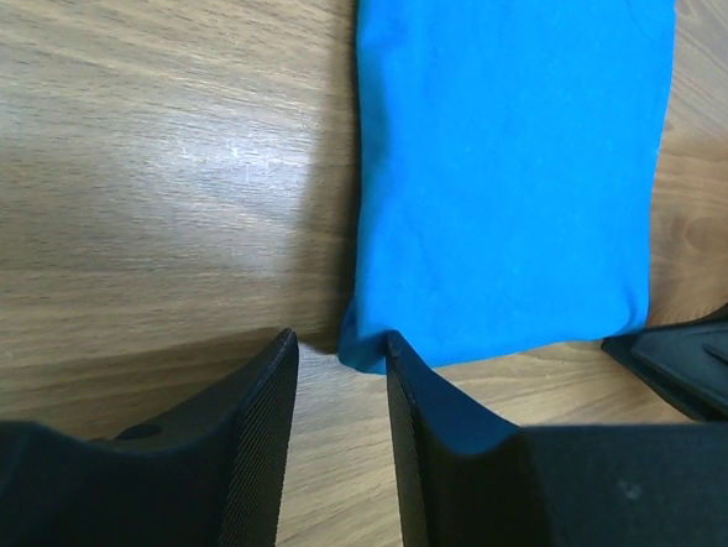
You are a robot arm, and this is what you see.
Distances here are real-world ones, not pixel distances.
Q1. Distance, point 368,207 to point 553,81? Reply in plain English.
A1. I get 105 mm.

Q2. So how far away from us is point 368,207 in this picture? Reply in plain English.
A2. It's 153 mm away.

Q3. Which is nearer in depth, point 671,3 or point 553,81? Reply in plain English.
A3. Pretty sure it's point 553,81.

